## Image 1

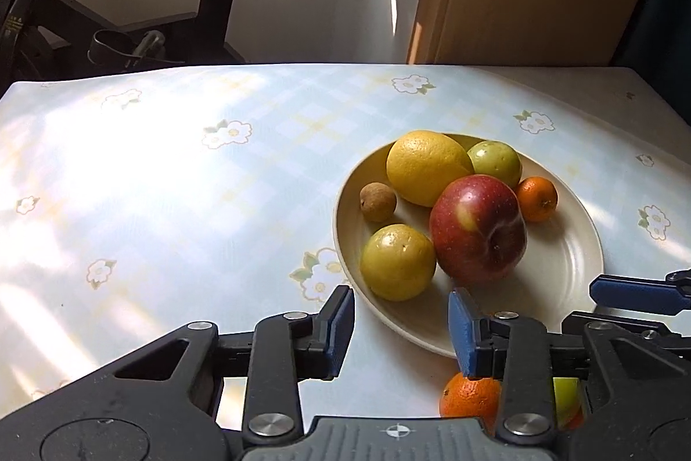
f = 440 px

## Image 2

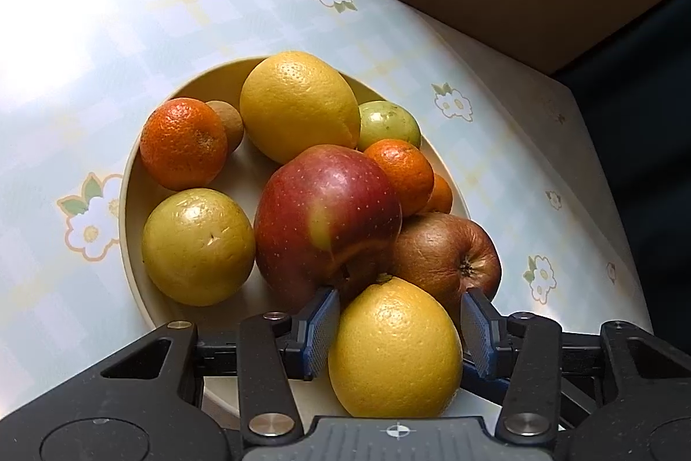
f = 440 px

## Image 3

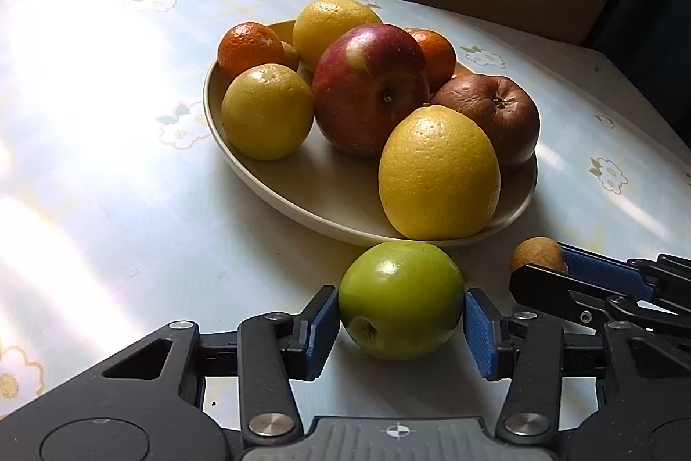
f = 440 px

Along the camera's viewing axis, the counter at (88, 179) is 17.1 centimetres out.
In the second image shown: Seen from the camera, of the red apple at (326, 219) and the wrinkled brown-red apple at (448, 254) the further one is the wrinkled brown-red apple.
